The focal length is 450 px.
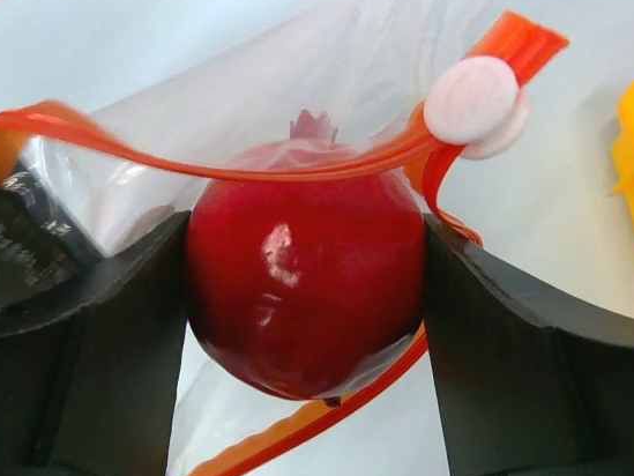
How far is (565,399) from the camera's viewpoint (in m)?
0.07

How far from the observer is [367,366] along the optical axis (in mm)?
125

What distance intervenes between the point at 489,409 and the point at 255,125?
0.33m

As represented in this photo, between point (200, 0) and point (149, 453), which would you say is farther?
point (200, 0)

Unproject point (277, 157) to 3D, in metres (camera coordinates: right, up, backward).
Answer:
(-0.011, 0.022, -0.125)

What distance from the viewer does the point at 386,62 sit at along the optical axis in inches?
15.44

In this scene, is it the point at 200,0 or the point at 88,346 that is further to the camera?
the point at 200,0

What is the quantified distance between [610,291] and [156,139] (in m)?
0.36

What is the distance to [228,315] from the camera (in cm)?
11.8

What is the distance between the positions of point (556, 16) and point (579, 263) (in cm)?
21.7

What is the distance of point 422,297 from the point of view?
0.13 m

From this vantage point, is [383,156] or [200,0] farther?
[200,0]

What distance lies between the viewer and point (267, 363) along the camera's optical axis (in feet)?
0.40

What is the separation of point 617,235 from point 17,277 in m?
0.34

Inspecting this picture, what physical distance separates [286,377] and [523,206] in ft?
0.88

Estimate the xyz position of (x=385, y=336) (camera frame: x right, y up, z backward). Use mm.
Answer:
(18, -26, -122)

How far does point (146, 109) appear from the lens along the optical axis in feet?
1.36

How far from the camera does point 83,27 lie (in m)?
0.48

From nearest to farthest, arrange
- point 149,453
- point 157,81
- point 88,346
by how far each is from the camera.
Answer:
point 88,346 < point 149,453 < point 157,81

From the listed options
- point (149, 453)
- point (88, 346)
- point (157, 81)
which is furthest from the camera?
point (157, 81)

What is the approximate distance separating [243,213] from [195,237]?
17 mm

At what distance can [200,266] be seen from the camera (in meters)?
0.12

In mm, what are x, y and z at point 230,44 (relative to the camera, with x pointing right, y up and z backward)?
(-85, 189, -433)
